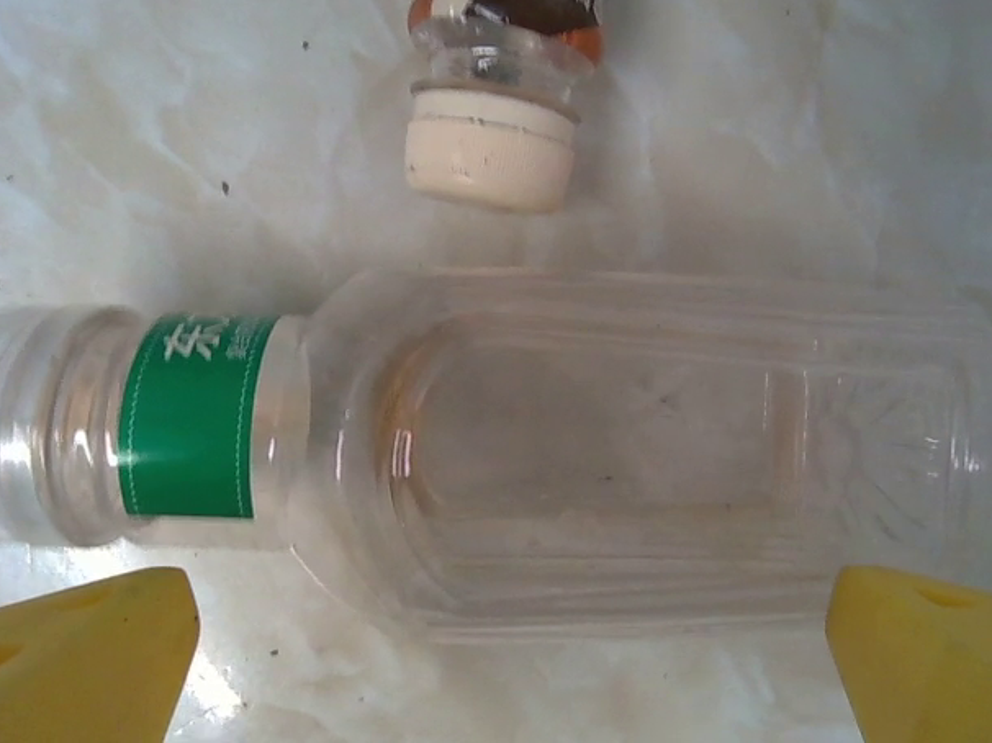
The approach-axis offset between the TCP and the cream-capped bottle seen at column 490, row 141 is 4.9 centimeters.
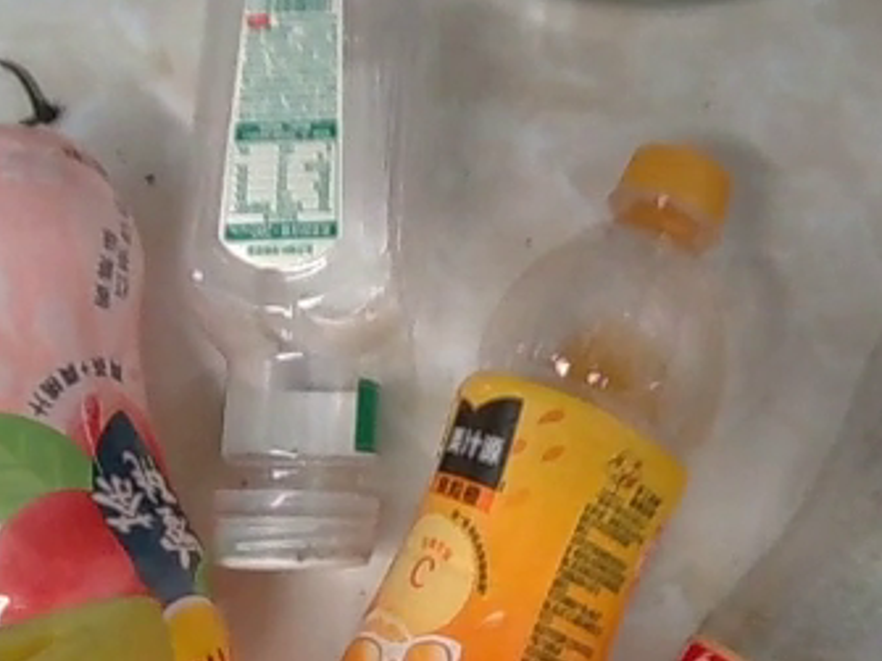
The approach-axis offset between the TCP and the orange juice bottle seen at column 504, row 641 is 9.4 centimeters.
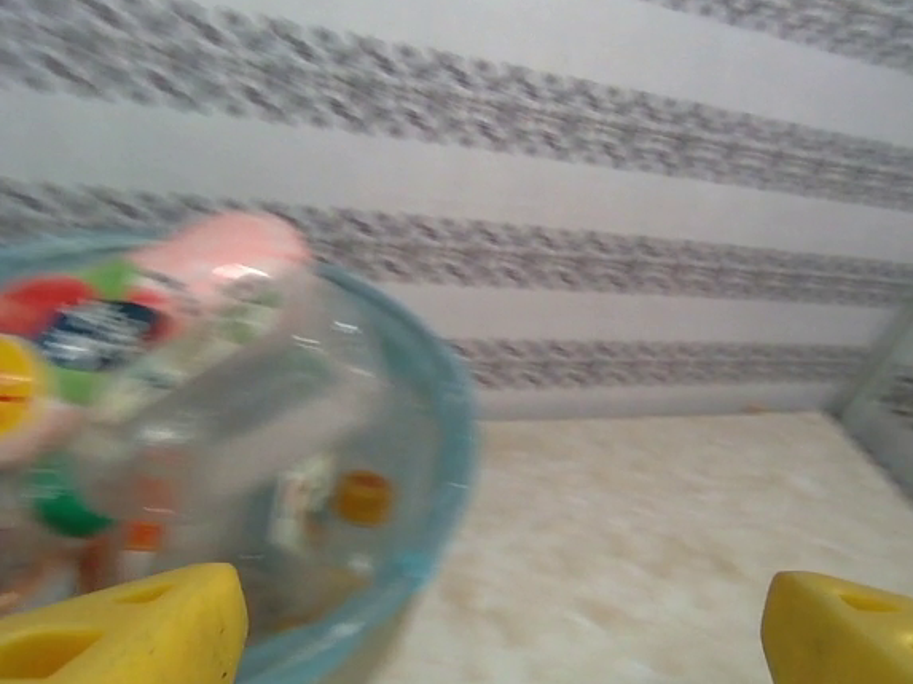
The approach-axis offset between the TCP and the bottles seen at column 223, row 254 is 21.5 centimeters.
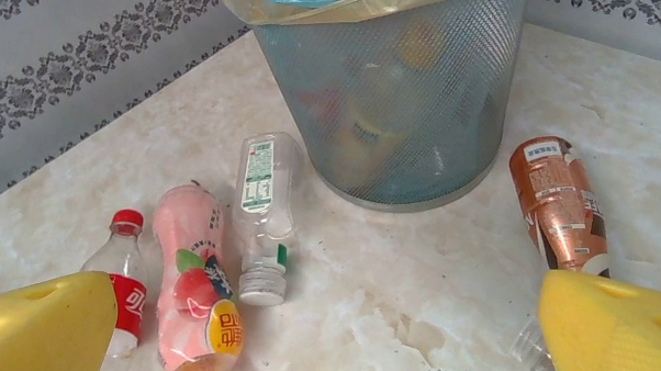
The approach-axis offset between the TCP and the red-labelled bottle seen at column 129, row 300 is 20.2 centimeters.
